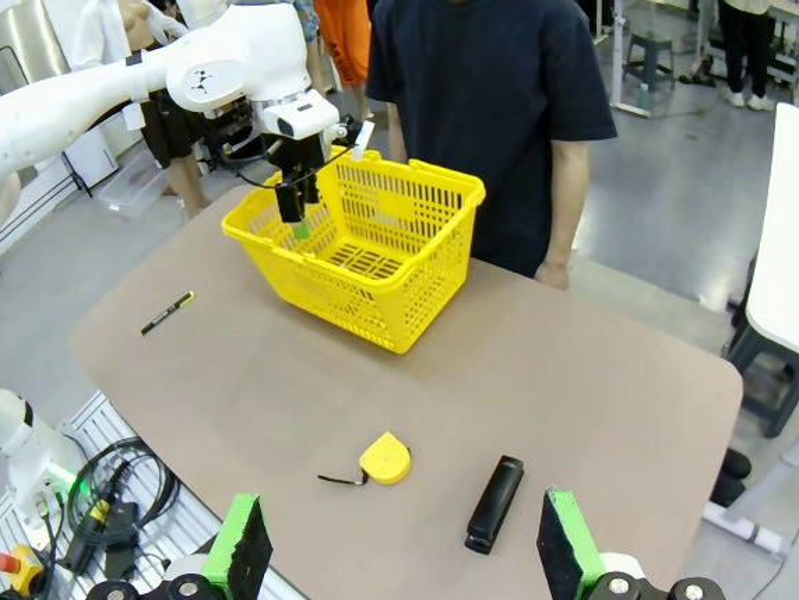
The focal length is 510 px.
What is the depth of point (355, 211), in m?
0.91
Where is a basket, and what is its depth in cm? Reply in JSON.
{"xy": [368, 293], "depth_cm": 64.8}
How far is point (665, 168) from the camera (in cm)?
251.7
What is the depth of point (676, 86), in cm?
321.7
